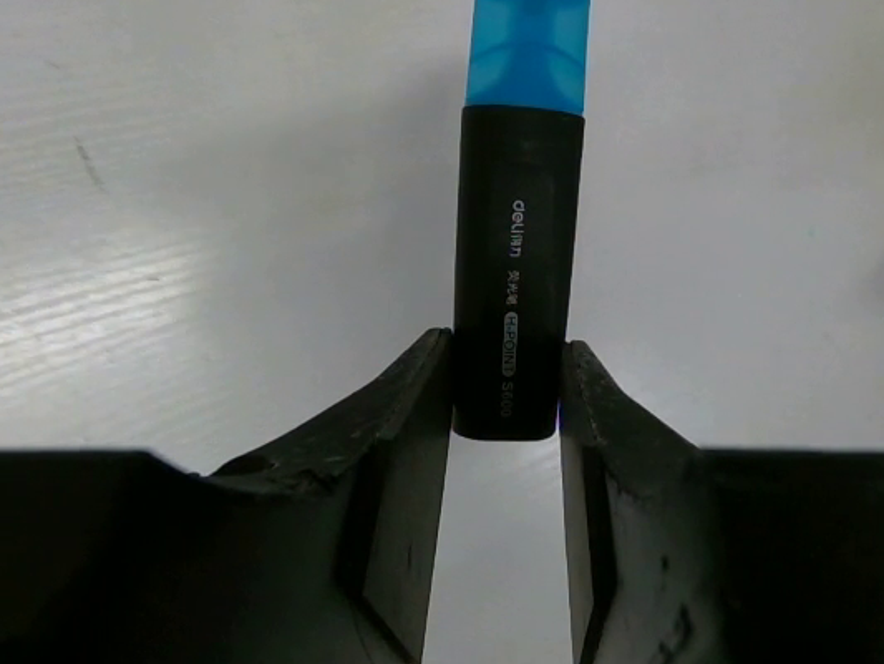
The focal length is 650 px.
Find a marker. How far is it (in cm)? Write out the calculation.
Location: (521, 120)
Endpoints: (459, 197), (575, 202)
Span in pixels = √((575 − 459)² + (202 − 197)²) = 116 px
Real span ≈ 2.5 cm
Depth = focal length × real span / span in pixels = 650 × 2.5 / 116 = 14.0 cm
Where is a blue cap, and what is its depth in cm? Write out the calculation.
Location: (533, 4)
Endpoints: (474, 29), (586, 40)
Span in pixels = √((586 − 474)² + (40 − 29)²) = 113 px
Real span ≈ 2.5 cm
Depth = focal length × real span / span in pixels = 650 × 2.5 / 113 = 14.4 cm
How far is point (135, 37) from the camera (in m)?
0.223
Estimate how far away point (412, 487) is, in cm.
9.5
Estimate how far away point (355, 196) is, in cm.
25.6
